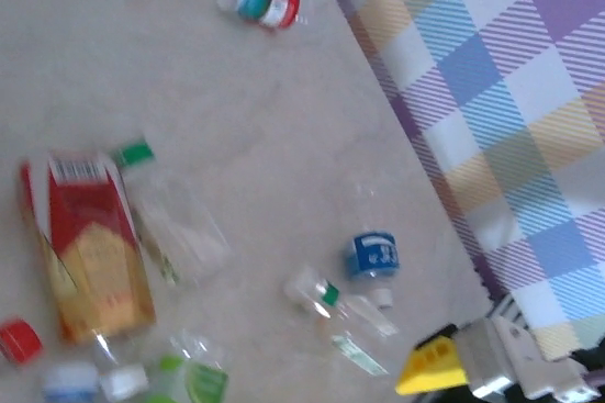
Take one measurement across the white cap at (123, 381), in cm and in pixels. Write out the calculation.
Real span ≈ 2.2 cm
Opposite edges: (118, 368), (130, 396)
Span in pixels = √((130 - 118)² + (396 - 368)²) = 30 px
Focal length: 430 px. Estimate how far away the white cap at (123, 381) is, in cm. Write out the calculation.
Depth = focal length · real span / span in pixels = 430 · 2.2 / 30 = 31.5 cm
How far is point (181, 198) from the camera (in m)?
0.393
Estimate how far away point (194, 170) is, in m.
0.455
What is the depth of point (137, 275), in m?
0.325
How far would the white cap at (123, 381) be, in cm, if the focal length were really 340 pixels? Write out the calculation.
Depth = focal length · real span / span in pixels = 340 · 2.2 / 30 = 24.9 cm
